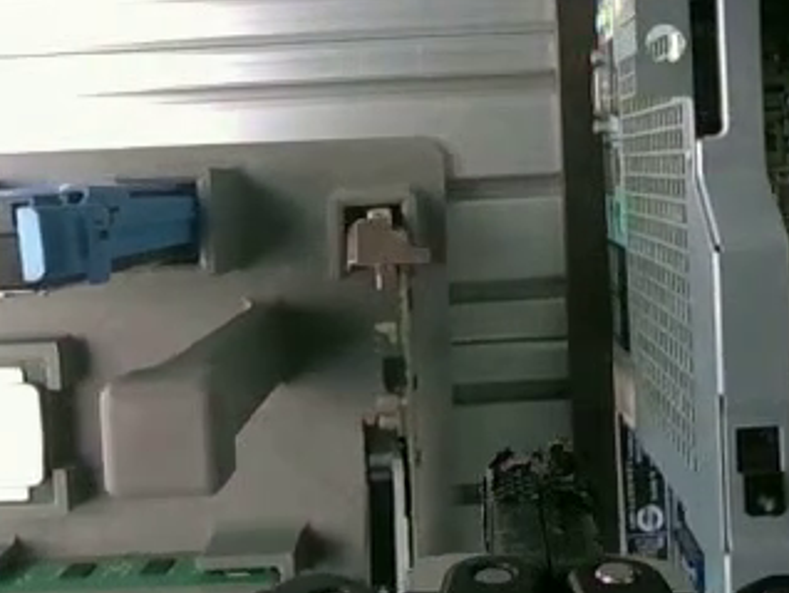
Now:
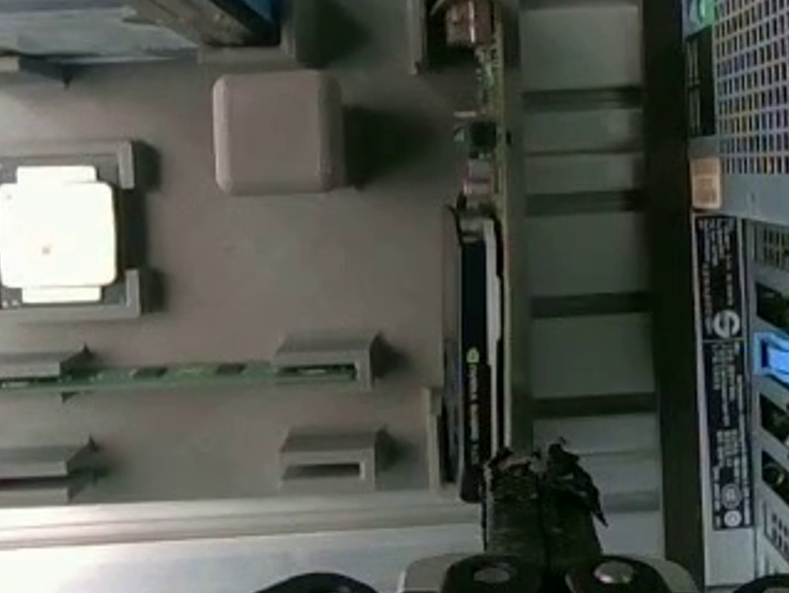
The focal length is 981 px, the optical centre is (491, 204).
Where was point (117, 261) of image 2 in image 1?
[45, 462]
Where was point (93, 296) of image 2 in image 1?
[20, 496]
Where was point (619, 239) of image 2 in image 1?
[546, 424]
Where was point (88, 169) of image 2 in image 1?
[15, 371]
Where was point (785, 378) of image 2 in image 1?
out of view
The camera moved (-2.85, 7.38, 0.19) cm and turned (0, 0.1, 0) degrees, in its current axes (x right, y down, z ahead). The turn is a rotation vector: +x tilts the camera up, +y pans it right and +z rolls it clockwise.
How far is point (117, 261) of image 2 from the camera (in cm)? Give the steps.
In image 1: (45, 462)
Lens distortion: small
Corrected for the turn = (45, 462) rotated by (0, -0.1, 0) degrees = (43, 462)
Parallax in y = 462 − 261 = 201 px
Pixels from centre = 462 − 204 = 258 px
Depth = (focal length × move down − pixels from centre × move ahead) / parallax = (981 × 7.38 − 258 × 0.19) / 201 = (7239.78 − 49.02) / 201 = 7190.76 / 201 = 35.8 cm
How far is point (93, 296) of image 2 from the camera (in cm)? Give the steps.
In image 1: (20, 496)
Lens distortion: small
Corrected for the turn = (20, 496) rotated by (0, -0.1, 0) degrees = (18, 496)
Parallax in y = 496 − 296 = 200 px
Pixels from centre = 496 − 204 = 292 px
Depth = (focal length × move down − pixels from centre × move ahead) / parallax = (981 × 7.38 − 292 × 0.19) / 200 = (7239.78 − 55.48) / 200 = 7184.3 / 200 = 35.9 cm
